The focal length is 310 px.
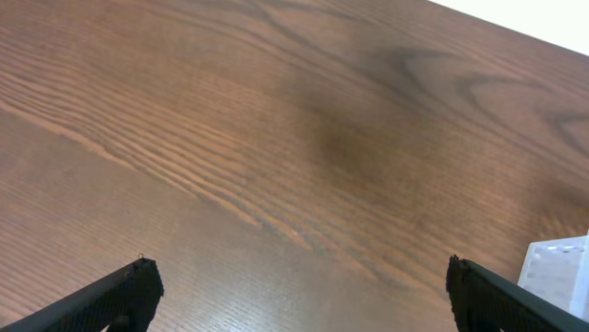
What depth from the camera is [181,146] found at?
357 mm

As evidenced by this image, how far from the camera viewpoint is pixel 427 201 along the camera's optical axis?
1.097 ft

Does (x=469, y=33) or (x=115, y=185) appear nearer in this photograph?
(x=115, y=185)

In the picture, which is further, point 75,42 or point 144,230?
point 75,42

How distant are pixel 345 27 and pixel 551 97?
0.261 m

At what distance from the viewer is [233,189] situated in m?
0.343

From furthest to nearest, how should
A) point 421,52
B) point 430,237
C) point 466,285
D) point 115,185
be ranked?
point 421,52
point 115,185
point 430,237
point 466,285

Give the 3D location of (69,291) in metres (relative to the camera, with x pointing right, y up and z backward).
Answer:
(-0.232, -0.129, -0.321)

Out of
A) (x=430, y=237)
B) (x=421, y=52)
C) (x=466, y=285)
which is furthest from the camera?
(x=421, y=52)

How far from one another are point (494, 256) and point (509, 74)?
8.62 inches

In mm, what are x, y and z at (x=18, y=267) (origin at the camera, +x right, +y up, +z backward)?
(-290, -106, -328)

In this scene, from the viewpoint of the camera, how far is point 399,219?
33.0 cm

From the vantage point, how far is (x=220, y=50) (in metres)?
0.387

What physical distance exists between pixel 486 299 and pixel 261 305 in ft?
0.895

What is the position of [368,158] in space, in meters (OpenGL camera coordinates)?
(0.083, 0.009, -0.348)

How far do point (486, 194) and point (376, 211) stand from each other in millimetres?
124

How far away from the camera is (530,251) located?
12.42 inches

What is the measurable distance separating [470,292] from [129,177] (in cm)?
35.5

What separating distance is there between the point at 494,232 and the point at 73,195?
46.0 centimetres

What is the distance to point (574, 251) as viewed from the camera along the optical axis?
0.256m

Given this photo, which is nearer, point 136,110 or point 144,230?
point 144,230

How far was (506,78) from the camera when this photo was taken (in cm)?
36.7

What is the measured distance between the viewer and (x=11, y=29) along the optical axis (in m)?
0.402
